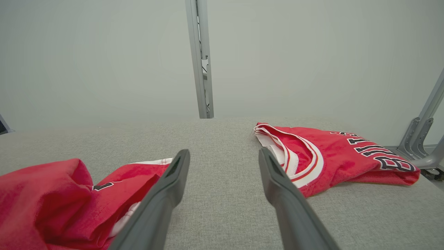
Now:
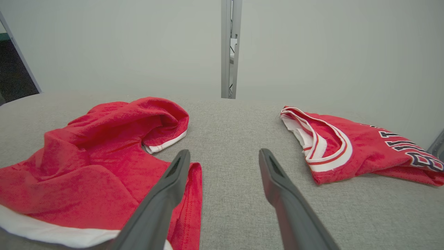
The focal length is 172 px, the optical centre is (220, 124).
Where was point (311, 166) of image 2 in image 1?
hidden
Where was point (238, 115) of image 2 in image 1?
[213, 136]
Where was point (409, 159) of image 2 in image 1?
[378, 164]
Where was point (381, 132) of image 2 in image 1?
[349, 139]
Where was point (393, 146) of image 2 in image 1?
[362, 152]
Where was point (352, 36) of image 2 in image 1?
[314, 48]
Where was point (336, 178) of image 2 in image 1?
[311, 193]
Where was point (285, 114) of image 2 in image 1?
[258, 131]
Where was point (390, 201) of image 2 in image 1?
[366, 209]
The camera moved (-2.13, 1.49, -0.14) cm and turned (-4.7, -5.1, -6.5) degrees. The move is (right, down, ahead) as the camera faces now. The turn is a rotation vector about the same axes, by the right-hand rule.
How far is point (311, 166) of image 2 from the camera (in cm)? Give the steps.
In image 1: hidden, so can't triangulate
Depth by eye ≈ 21.5 cm
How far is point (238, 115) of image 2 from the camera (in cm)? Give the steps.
In image 1: (213, 136)
Lens distortion: small
With the camera's turn undone = (213, 136) rotated by (4.7, 5.1, 6.5) degrees = (228, 122)
Parallax in x = 228 − 238 = -10 px
Pixels from centre = 228 − 220 = 8 px
Depth = (focal length × move right − pixels from centre × move ahead) / parallax = (172 × (-2.13) − 8 × (-0.14)) / (-10) = (-366.36 − (-1.12)) / (-10) = -365.24 / (-10) = 36.5 cm
